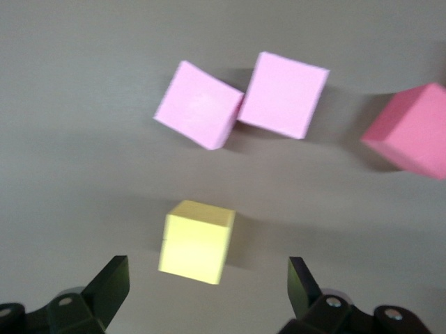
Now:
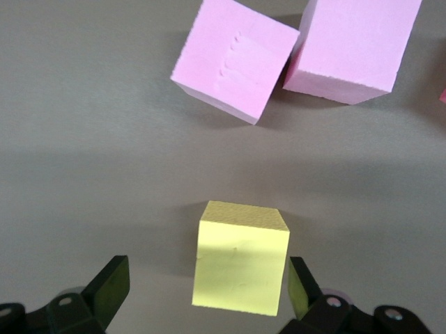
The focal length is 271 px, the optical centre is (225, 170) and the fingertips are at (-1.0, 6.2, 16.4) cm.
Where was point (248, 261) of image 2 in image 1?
[200, 244]
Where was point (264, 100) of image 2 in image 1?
[215, 137]
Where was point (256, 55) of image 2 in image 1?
[211, 107]
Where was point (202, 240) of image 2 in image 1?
[168, 227]
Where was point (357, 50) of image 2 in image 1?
[279, 109]
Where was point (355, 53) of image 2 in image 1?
[278, 111]
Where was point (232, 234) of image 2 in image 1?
[189, 225]
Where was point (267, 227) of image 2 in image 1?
[214, 223]
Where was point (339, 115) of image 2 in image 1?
[284, 145]
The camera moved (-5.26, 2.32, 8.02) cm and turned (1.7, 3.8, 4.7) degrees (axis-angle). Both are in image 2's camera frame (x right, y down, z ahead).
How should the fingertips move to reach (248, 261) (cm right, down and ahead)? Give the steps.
Match in image 1: (200, 244)
Lens distortion: small
Without the rotation = (200, 244) rotated by (-1.7, -3.8, -4.7) degrees = (188, 256)
Parallax in x = 188 - 248 = -60 px
Pixels from centre = 188 - 225 = -37 px
Depth = (focal length × move right - pixels from centre × move ahead) / parallax = (271 × (-5.26) - (-37) × 8.02) / (-60) = (-1425.46 - (-296.74)) / (-60) = -1128.72 / (-60) = 18.8 cm
Right of the camera = (x - centre x) × depth / focal length = (248 - 225) × 18.8 / 271 = 1.6 cm
Down from the camera = (y - centre y) × depth / focal length = (261 - 170) × 18.8 / 271 = 6.3 cm
Offset = (right, down, depth) - fingertips = (1.6, 6.3, 18.8) - (-1.0, 6.2, 16.4) = (2.6, 0.1, 2.4) cm
If I closed now, would that point be between the fingertips? no
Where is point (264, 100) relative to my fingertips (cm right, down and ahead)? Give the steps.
Match in image 1: (215, 137)
Lens distortion: small
Without the rotation = (215, 137) rotated by (-1.7, -3.8, -4.7) degrees = (195, 147)
Parallax in x = 195 - 264 = -69 px
Pixels from centre = 195 - 225 = -30 px
Depth = (focal length × move right - pixels from centre × move ahead) / parallax = (271 × (-5.26) - (-30) × 8.02) / (-69) = (-1425.46 - (-240.6)) / (-69) = -1184.86 / (-69) = 17.2 cm
Right of the camera = (x - centre x) × depth / focal length = (264 - 225) × 17.2 / 271 = 2.5 cm
Down from the camera = (y - centre y) × depth / focal length = (100 - 170) × 17.2 / 271 = -4.4 cm
Offset = (right, down, depth) - fingertips = (2.5, -4.4, 17.2) - (-1.0, 6.2, 16.4) = (3.5, -10.6, 0.8) cm
If I closed now, would that point be between the fingertips? no
